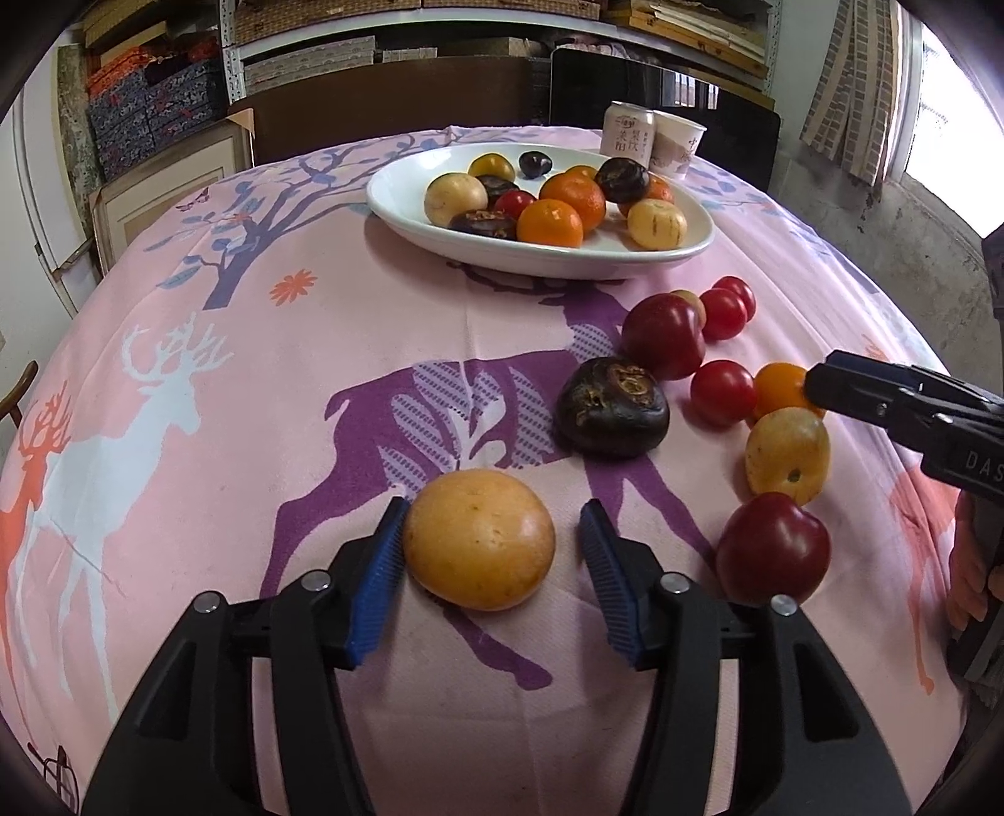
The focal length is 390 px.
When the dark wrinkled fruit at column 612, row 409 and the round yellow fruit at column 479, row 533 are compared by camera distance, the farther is the dark wrinkled fruit.
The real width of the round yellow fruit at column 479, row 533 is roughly 4.2 centimeters.
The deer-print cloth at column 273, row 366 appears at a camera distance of 16.6 centimeters.
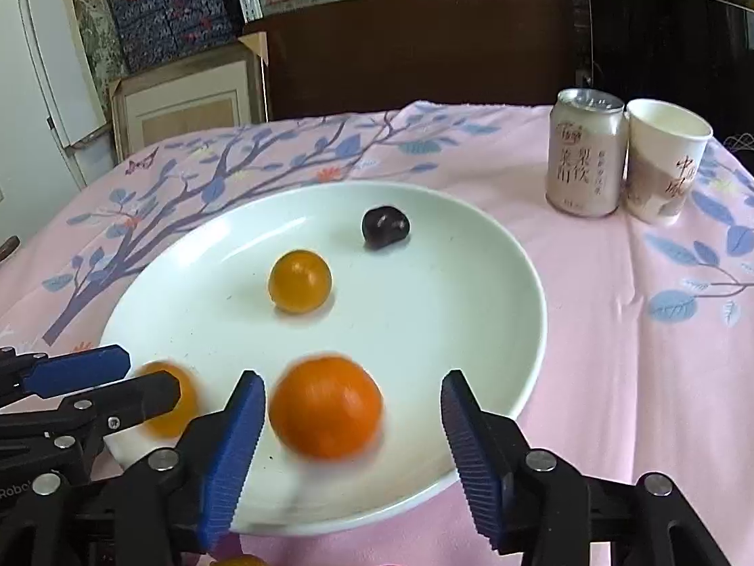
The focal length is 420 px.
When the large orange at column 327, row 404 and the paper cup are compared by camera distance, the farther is the paper cup.
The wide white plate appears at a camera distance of 24.4 centimeters.
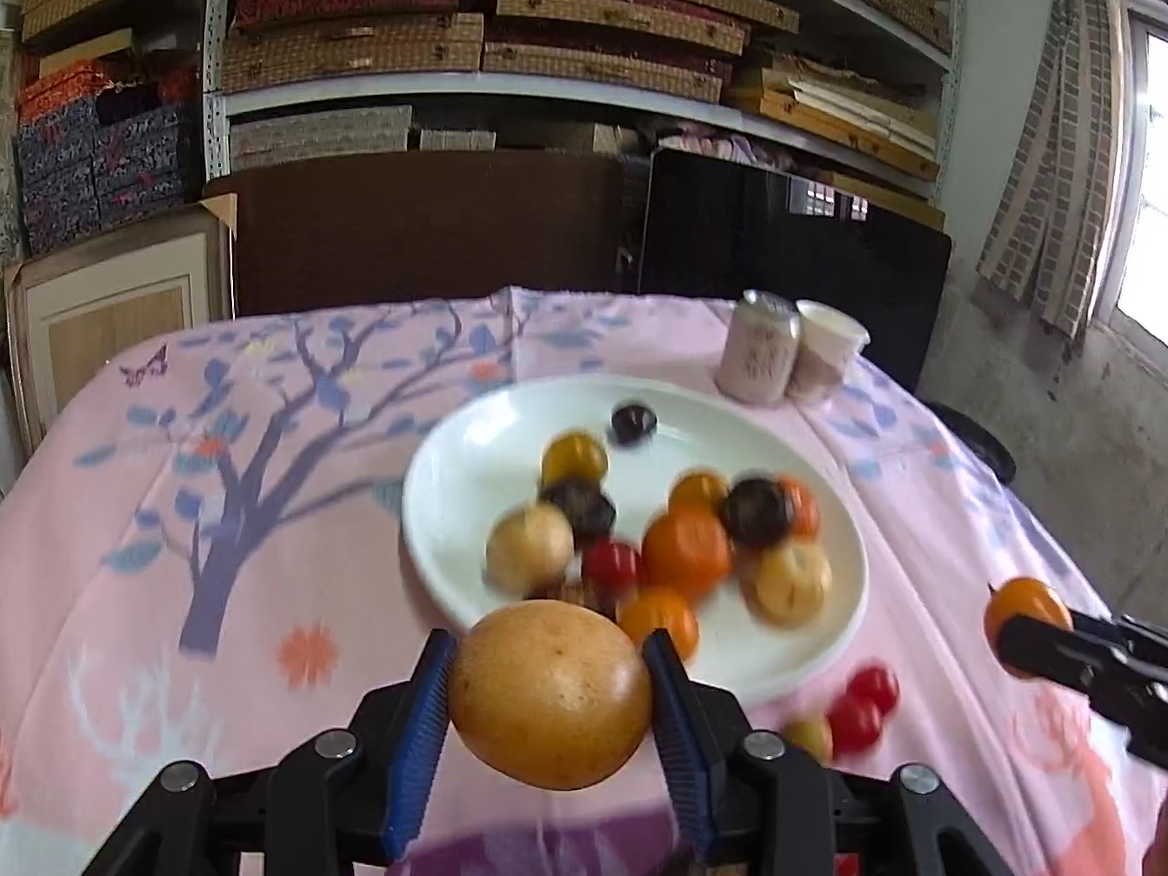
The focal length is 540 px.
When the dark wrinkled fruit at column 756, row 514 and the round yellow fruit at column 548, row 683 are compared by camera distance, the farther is the dark wrinkled fruit.
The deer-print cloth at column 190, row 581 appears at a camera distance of 24.5 centimeters.
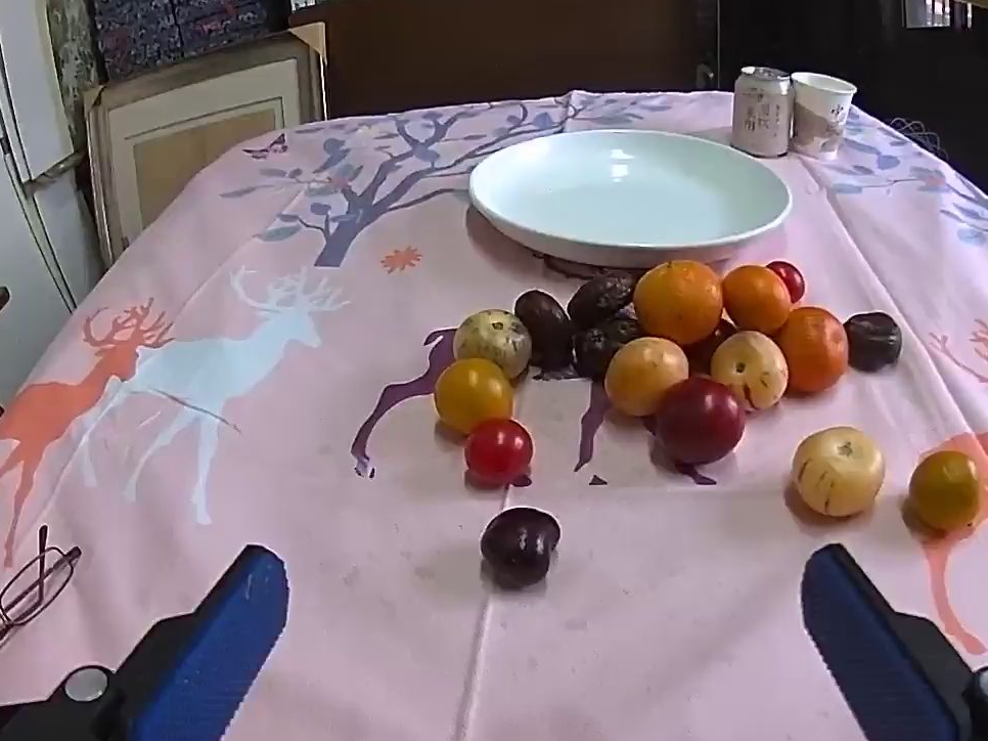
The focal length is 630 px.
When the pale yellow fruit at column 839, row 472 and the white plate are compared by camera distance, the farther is the white plate.
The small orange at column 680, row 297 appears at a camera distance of 30.7 centimeters.
